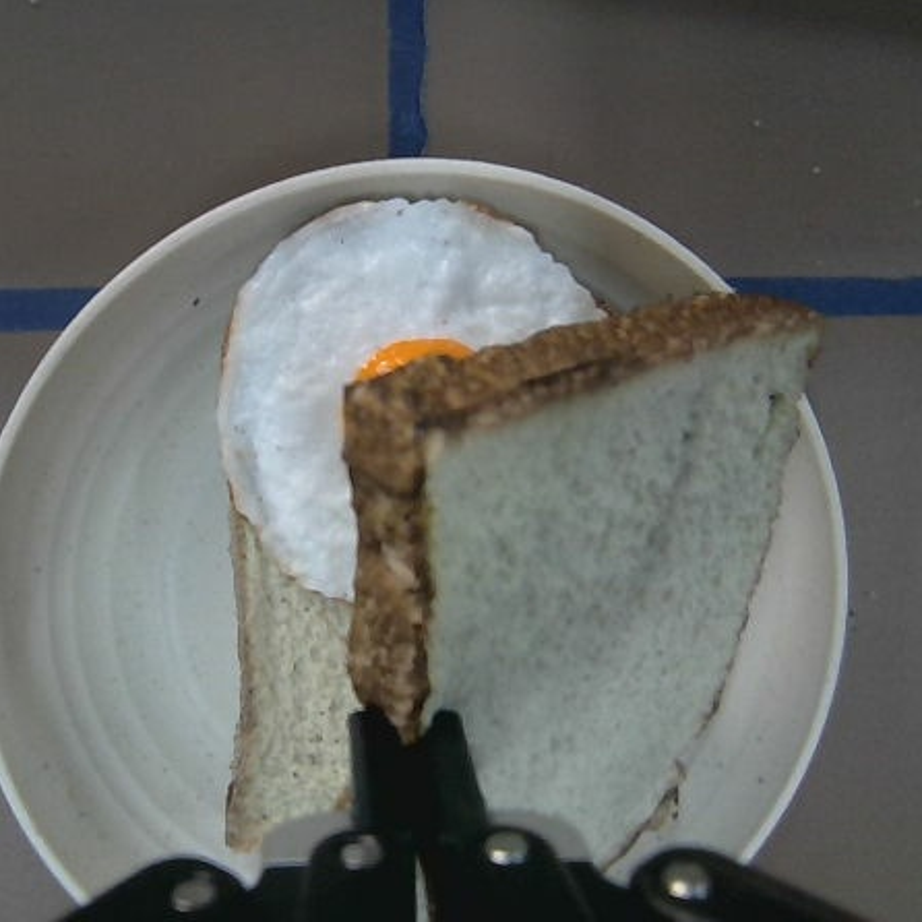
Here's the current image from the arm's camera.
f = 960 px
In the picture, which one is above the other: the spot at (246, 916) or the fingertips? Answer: the fingertips
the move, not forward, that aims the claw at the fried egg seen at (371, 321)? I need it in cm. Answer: left: 0.4 centimeters and up: 7.7 centimeters
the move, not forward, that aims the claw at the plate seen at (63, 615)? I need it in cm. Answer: left: 7.4 centimeters and up: 1.0 centimeters
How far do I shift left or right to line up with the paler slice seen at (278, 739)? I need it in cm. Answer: left: 2.5 centimeters
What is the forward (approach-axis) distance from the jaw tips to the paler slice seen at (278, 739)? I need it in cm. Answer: 5.9 centimeters
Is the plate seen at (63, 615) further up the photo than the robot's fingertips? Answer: yes
